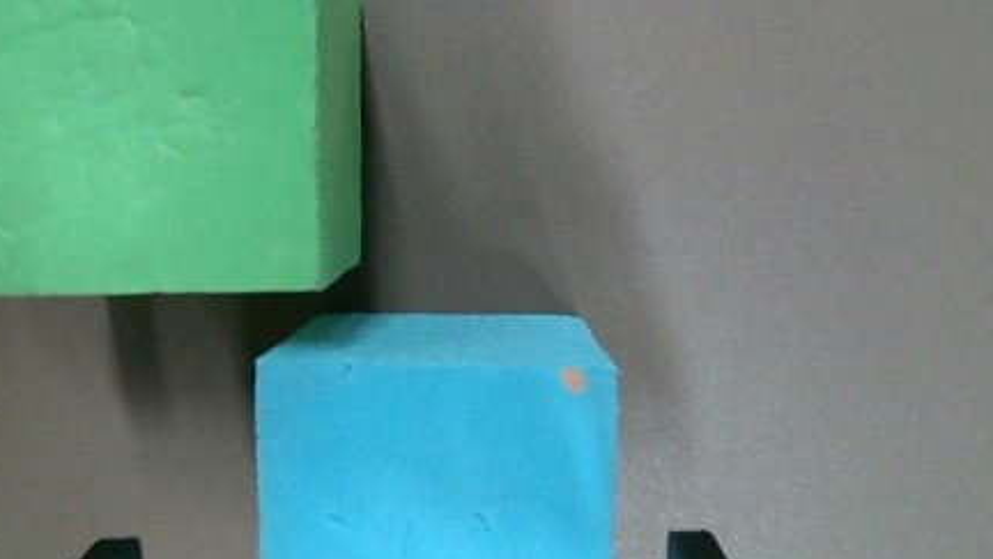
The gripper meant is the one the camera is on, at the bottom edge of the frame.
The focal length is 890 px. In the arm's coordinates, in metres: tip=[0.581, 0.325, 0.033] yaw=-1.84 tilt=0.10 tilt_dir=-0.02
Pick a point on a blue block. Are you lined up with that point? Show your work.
Blue block: pixel (437, 523)
Going straight down, the gripper lands at: (408, 546)
Offset right in the image ≈ 0.007 m
Offset up in the image ≈ 0.012 m
Image right, in the arm's axes = (cos(yaw), sin(yaw)) = (cos(-1.84), sin(-1.84)) = (-0.266, -0.964)
Image up, in the arm's axes = (-sin(yaw), cos(yaw)) = (0.964, -0.266)
Move = offset right × image right + offset up × image up = 0.007 × (-0.266, -0.964) + 0.012 × (0.964, -0.266) = (0.010, -0.010) m
New position = tip + move = (0.581, 0.325) + (0.010, -0.010) = (0.591, 0.315) m
Distance to move = √(0.010² + (-0.010)²) = 0.014 m
Lined up (within 0.02 m)? 0.014 < 0.02, so yes
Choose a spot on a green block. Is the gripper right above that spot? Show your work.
Green block: pixel (157, 102)
Going straight down, the gripper lands at: (408, 546)
Offset right in the image ≈ -0.038 m
Offset up in the image ≈ 0.080 m
Image right, in the arm's axes = (cos(yaw), sin(yaw)) = (cos(-1.84), sin(-1.84)) = (-0.266, -0.964)
Image up, in the arm's axes = (-sin(yaw), cos(yaw)) = (0.964, -0.266)
Move = offset right × image right + offset up × image up = -0.038 × (-0.266, -0.964) + 0.080 × (0.964, -0.266) = (0.087, 0.015) m
New position = tip + move = (0.581, 0.325) + (0.087, 0.015) = (0.668, 0.340) m
Distance to move = √(0.087² + 0.015²) = 0.088 m
Lined up (within 0.02 m)? 0.088 ≥ 0.02, so no
